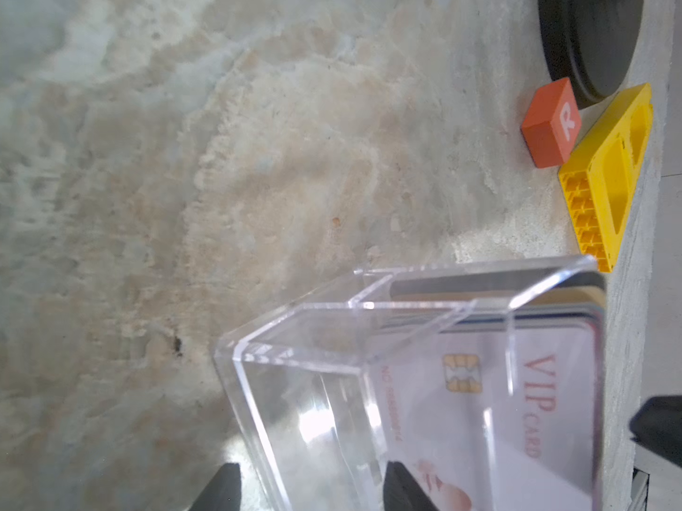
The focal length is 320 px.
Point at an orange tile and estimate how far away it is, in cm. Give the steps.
Position in the image: (550, 124)
Edge pixels: (540, 88), (563, 164)
Size in the image = √((563 − 540)² + (164 − 88)²) = 79 px
True size ≈ 4.4 cm
Depth = focal length × true size ÷ size in the image = 320 × 4.4 ÷ 79 = 17.8 cm
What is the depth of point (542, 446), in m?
0.086
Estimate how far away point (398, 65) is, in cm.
12.5
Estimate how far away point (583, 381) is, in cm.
7.6
